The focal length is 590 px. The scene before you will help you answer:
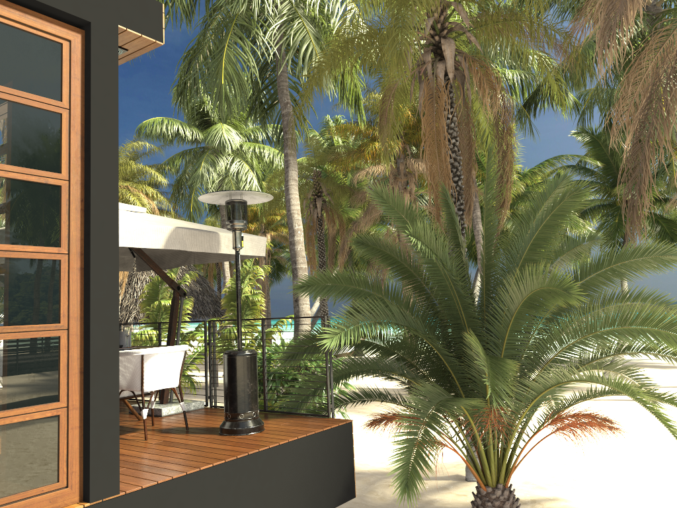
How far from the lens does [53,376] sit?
3.40 metres

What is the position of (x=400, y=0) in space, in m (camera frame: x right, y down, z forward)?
(0.91, -3.56, 8.63)

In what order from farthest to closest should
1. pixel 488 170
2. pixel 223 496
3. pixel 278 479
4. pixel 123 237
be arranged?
pixel 488 170
pixel 123 237
pixel 278 479
pixel 223 496

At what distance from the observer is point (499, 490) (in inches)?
274

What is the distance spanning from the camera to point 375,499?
345 inches

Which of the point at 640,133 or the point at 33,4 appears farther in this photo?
the point at 640,133

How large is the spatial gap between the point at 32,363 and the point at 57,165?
117 centimetres

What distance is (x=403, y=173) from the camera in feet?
69.9

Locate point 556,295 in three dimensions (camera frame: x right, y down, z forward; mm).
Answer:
(2016, 486, 5426)

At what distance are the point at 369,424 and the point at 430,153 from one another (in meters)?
4.21

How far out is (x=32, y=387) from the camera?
3290mm

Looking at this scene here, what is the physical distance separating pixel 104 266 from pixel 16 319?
0.58 metres

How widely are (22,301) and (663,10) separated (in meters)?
21.3

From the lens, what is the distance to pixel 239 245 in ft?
17.8

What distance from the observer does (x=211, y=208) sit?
109 feet

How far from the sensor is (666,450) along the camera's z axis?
456 inches

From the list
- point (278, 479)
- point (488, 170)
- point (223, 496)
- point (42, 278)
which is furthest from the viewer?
point (488, 170)

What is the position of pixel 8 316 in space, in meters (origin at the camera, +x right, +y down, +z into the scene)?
(-1.82, 0.41, 3.23)

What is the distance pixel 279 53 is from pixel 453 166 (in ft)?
23.6

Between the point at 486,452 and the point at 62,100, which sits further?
the point at 486,452

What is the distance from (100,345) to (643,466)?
10.4m

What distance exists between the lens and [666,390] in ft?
64.0

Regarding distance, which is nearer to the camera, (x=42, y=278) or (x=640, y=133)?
(x=42, y=278)
